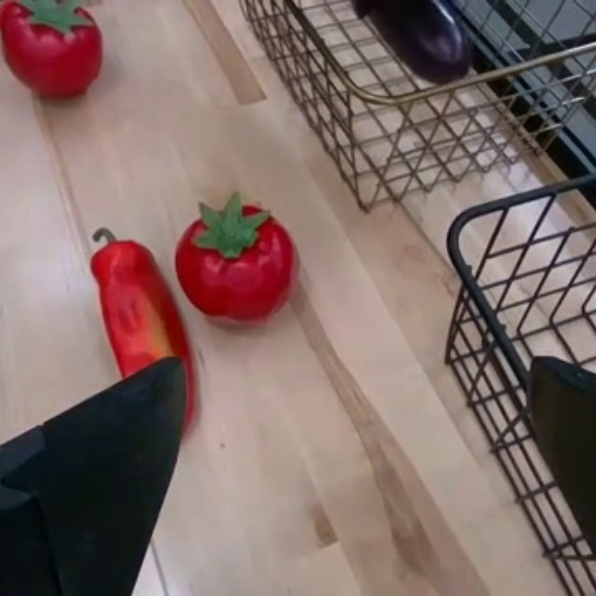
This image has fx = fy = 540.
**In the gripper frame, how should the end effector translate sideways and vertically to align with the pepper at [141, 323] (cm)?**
left by 10.8 centimeters / down by 6.3 centimeters

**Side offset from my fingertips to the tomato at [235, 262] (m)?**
left by 0.055 meters

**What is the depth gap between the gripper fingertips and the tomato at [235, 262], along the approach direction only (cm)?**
17.6 centimeters

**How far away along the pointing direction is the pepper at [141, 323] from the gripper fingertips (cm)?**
17.3 centimeters

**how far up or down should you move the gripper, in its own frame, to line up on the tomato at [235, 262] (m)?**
down by 0.029 meters

